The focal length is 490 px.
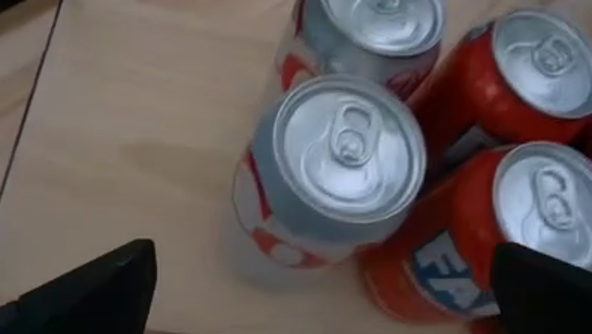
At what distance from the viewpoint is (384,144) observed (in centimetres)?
16.7

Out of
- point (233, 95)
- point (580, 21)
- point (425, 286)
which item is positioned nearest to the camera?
point (425, 286)

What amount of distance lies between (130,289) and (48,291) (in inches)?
0.67

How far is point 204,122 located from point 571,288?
23.6 centimetres

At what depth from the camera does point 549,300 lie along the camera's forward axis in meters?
0.087

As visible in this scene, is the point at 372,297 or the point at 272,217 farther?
the point at 372,297

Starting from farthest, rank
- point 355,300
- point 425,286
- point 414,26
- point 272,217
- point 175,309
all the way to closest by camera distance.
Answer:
point 355,300
point 175,309
point 425,286
point 414,26
point 272,217

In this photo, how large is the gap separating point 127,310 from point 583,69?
20.6 centimetres

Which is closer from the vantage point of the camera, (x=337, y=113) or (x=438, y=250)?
(x=337, y=113)

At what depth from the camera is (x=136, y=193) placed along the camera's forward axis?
263mm

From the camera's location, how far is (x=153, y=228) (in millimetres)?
259

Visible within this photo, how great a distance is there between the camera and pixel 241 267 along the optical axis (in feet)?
0.823

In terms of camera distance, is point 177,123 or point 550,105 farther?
point 177,123

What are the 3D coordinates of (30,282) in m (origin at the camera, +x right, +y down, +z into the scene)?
(-0.132, 0.057, 0.234)

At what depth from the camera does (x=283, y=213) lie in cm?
15.9

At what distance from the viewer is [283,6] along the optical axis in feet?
1.285

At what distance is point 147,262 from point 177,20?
0.800 feet

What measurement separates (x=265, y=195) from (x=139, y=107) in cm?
15.2

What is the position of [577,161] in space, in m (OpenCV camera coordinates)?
(0.108, -0.002, 0.188)

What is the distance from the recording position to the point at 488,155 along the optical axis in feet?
0.626

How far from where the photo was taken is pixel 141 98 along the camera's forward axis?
0.284 metres

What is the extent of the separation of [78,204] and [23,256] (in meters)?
0.037

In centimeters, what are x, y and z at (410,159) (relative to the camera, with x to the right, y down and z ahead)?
(3.9, -0.3, 16.7)
